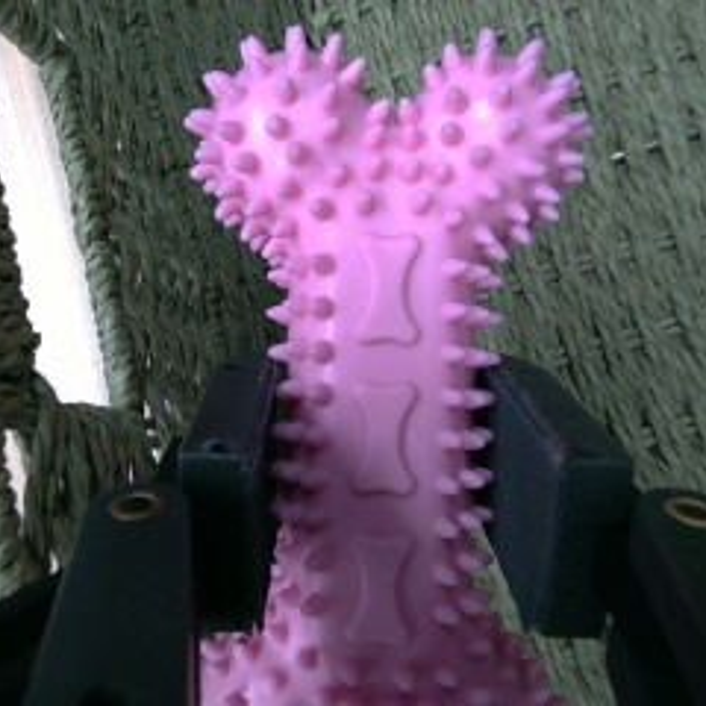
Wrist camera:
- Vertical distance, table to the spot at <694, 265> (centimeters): 0.0
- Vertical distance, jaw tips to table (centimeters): 8.4
